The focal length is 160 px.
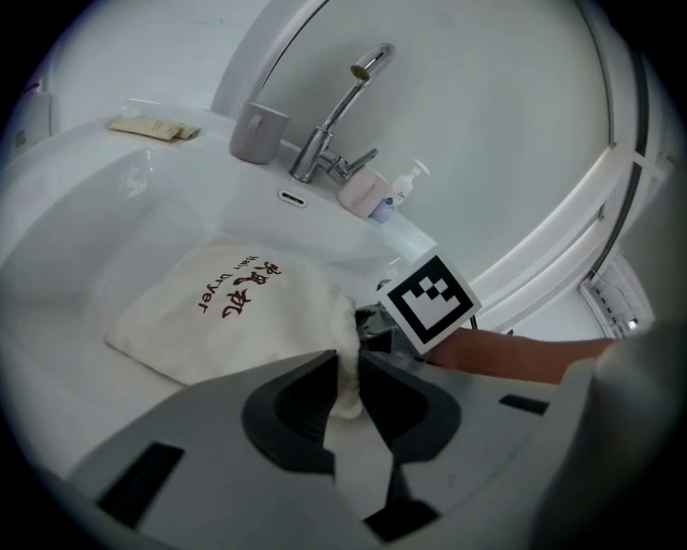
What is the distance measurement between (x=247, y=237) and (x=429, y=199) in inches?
22.45

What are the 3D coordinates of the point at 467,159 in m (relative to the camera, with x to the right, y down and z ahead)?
(0.427, -0.409, 0.424)

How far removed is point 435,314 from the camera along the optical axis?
113 mm

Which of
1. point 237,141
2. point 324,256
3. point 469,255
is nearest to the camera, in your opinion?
point 237,141

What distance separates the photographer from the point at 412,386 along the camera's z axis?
0.06 m

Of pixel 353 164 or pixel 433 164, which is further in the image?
pixel 433 164

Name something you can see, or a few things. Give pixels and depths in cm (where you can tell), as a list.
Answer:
- grey cup [258, 131]
- soap bottle [397, 192]: 33.1 cm
- chrome faucet [311, 154]: 25.5 cm

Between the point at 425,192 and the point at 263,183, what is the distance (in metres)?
0.50

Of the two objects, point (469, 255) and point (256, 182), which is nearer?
point (256, 182)

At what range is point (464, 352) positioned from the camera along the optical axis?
0.391 feet

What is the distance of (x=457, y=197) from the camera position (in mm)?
518

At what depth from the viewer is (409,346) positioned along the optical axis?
0.12 m

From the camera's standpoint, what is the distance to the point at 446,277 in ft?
0.37

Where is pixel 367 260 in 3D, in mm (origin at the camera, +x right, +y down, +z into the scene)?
(51, -35, 403)

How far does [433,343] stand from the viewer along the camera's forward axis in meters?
0.11

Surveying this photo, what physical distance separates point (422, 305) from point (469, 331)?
0.238ft

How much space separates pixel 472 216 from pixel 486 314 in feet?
5.86

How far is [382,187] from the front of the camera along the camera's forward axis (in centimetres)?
29.1
